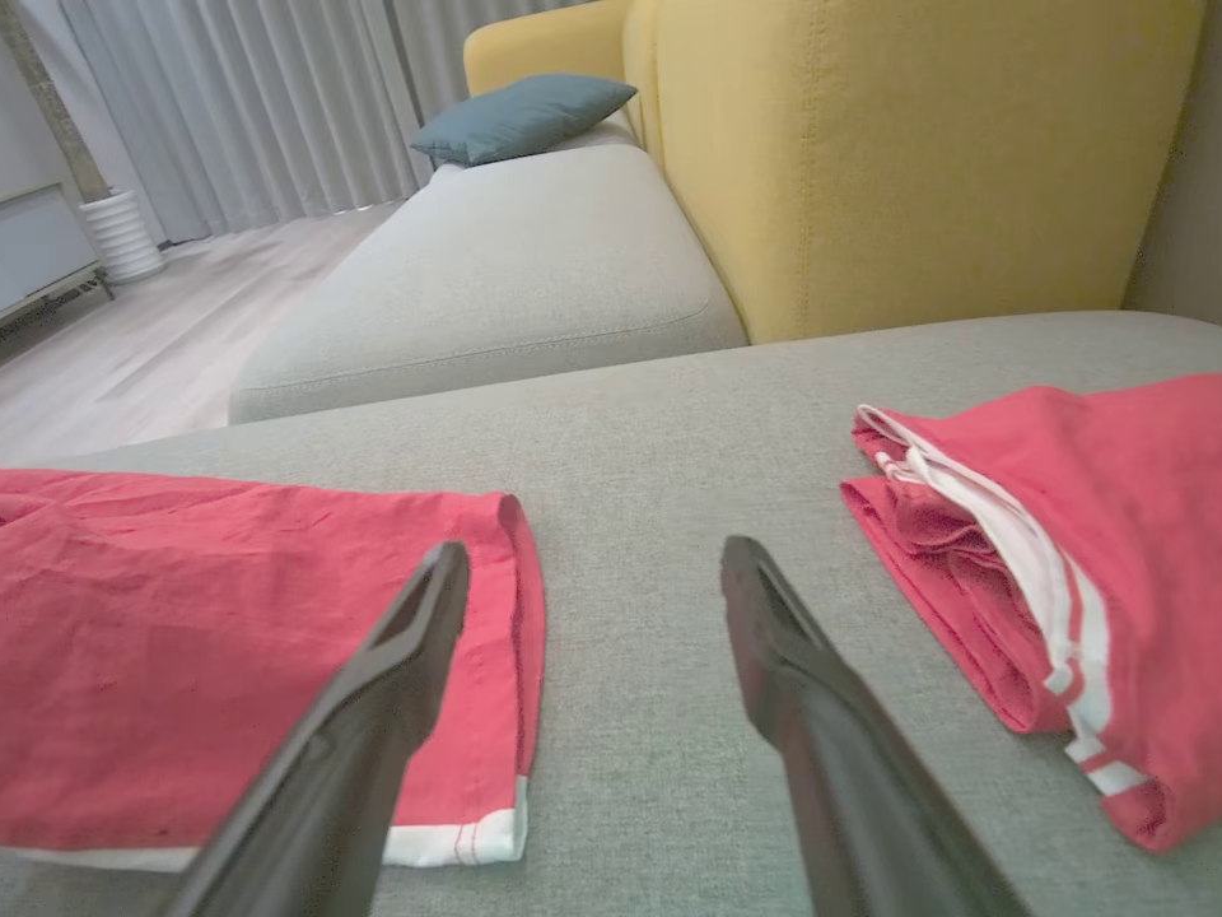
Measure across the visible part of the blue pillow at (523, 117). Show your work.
Actual span ≈ 52.8 cm
Edge pixels: (428, 153), (619, 82)
Span in pixels = √((619 − 428)² + (153 − 82)²) = 204 px
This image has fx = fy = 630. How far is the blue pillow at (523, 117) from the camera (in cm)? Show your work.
Depth = focal length × actual span ÷ span in pixels = 630 × 52.8 ÷ 204 = 163.1 cm
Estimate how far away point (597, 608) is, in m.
0.248
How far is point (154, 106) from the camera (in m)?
3.267
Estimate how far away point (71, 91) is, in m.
3.019
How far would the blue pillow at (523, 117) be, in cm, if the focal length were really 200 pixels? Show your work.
Depth = focal length × actual span ÷ span in pixels = 200 × 52.8 ÷ 204 = 51.8 cm
